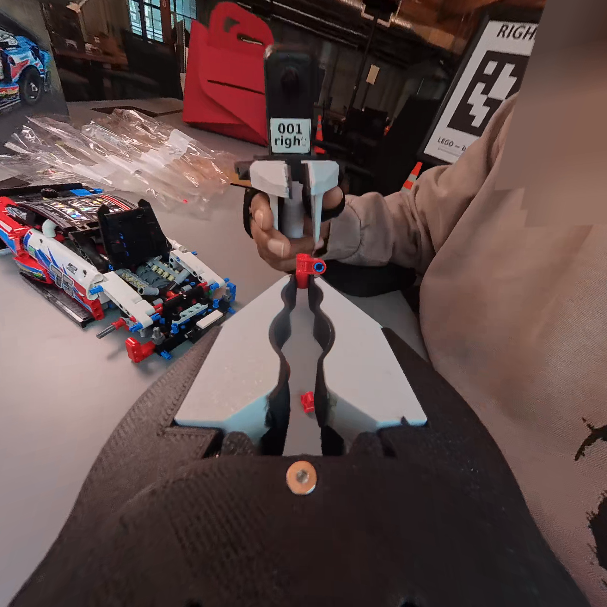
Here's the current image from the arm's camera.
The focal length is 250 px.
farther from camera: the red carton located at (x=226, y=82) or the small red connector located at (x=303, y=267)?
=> red carton
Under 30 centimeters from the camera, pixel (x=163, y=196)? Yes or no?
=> no
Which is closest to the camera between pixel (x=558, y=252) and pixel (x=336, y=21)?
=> pixel (x=558, y=252)
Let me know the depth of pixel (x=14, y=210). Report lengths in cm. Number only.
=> 23.7
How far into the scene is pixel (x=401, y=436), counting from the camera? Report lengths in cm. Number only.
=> 6.2
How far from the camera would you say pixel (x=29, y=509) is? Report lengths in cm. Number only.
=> 13.5
